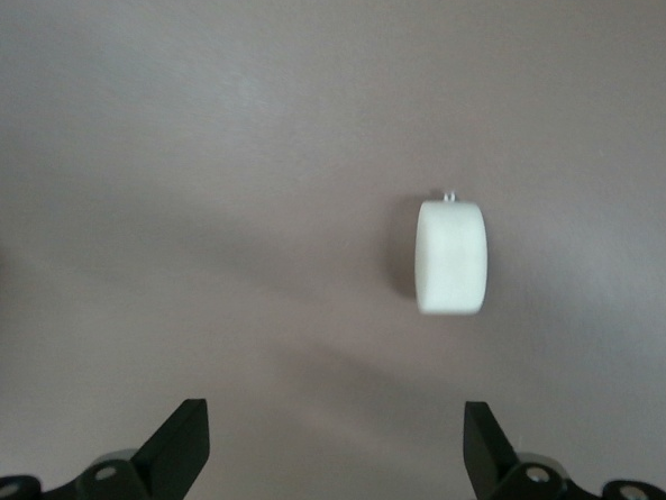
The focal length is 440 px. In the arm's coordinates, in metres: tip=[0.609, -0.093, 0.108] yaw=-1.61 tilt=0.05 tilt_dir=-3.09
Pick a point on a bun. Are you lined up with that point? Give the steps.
Bun: pixel (452, 257)
Spot straight below the gripper: (345, 337)
Error right in the image ≈ 0.059 m
Error up in the image ≈ 0.053 m
Image right, in the arm's axes = (cos(yaw), sin(yaw)) = (cos(-1.61), sin(-1.61)) = (-0.039, -0.999)
Image up, in the arm's axes = (-sin(yaw), cos(yaw)) = (0.999, -0.039)
Move = error right * image right + error up * image up = 0.059 * (-0.039, -0.999) + 0.053 * (0.999, -0.039) = (0.051, -0.061) m
Target = tip + move = (0.609, -0.093) + (0.051, -0.061) = (0.660, -0.154) m
Length of the move = sqrt(0.051^2 + (-0.061)^2) = 0.080 m
Lined up (within 0.02 m)? 0.080 >= 0.02, so no
